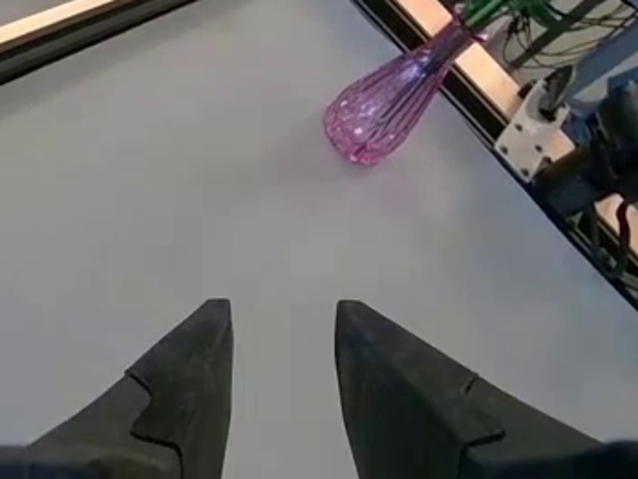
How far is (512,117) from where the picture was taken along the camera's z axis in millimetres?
692

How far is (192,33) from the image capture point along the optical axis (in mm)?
484

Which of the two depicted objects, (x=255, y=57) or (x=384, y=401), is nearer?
(x=384, y=401)

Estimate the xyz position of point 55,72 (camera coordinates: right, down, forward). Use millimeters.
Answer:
(-184, -117, 391)

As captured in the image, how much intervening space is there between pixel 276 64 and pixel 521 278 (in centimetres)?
29.5

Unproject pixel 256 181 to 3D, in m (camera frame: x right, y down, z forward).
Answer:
(-0.048, -0.044, 0.451)

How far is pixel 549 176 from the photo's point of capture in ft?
2.06

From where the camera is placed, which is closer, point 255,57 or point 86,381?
point 86,381

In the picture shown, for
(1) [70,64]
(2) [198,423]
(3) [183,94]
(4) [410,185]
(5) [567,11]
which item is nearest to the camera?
(2) [198,423]

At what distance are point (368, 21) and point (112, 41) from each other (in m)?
0.29

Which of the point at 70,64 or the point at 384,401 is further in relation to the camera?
the point at 70,64

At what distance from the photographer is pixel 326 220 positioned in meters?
0.47

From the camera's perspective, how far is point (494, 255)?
56.4cm

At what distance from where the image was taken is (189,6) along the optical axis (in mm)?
496

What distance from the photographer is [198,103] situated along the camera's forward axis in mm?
454

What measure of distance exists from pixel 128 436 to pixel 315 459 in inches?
13.33

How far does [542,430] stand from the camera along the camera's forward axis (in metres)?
0.07

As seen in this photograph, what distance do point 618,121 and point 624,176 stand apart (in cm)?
5.0

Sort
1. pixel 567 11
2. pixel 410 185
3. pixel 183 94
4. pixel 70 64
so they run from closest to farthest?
1. pixel 70 64
2. pixel 183 94
3. pixel 410 185
4. pixel 567 11

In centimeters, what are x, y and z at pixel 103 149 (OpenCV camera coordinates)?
(-14.7, -6.2, 38.7)

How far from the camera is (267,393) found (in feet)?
1.24

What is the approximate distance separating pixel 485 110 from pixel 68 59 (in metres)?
0.45
